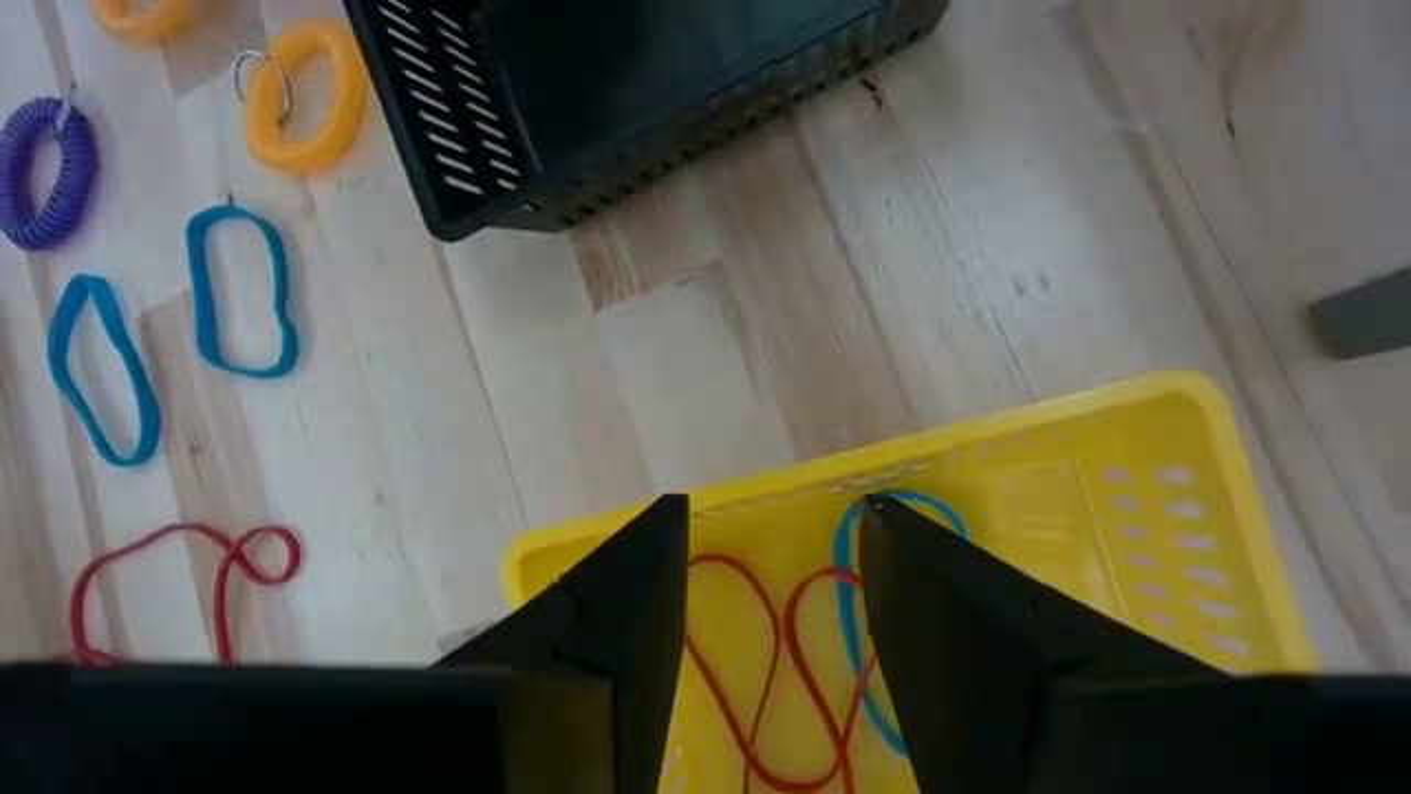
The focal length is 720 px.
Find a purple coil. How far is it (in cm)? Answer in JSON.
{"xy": [40, 230], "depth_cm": 27.7}
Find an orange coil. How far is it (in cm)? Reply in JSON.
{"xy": [320, 36], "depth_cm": 25.4}
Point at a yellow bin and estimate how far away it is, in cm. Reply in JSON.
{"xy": [1094, 481], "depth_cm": 18.3}
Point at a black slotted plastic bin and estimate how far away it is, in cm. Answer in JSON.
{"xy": [556, 98], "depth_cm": 23.1}
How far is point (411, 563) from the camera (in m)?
0.236
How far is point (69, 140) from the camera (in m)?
0.276
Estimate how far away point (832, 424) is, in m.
0.206
